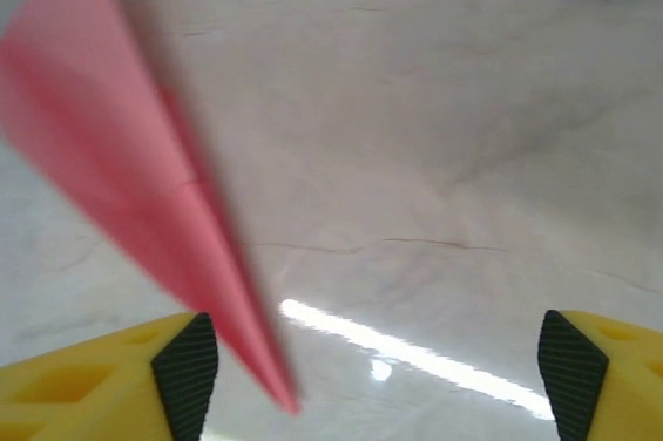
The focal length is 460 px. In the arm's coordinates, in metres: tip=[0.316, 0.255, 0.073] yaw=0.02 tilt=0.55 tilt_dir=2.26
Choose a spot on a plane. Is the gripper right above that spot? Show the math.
Plane: at (107, 137)
Spot straight below the gripper: (442, 262)
Gap right in the image ~ -0.142 m
Gap up in the image ~ 0.043 m
Image right, in the arm's axes = (cos(yaw), sin(yaw)) = (cos(0.02), sin(0.02)) = (1.000, 0.020)
Image up, in the arm's axes = (-sin(yaw), cos(yaw)) = (-0.020, 1.000)
Move = gap right * image right + gap up * image up = -0.142 * (1.000, 0.020) + 0.043 * (-0.020, 1.000) = (-0.143, 0.040) m
New position = tip + move = (0.316, 0.255) + (-0.143, 0.040) = (0.173, 0.295) m
Distance to move = sqrt((-0.143)**2 + 0.040**2) = 0.148 m
Lined up (within 0.02 m)? 0.148 >= 0.02, so no
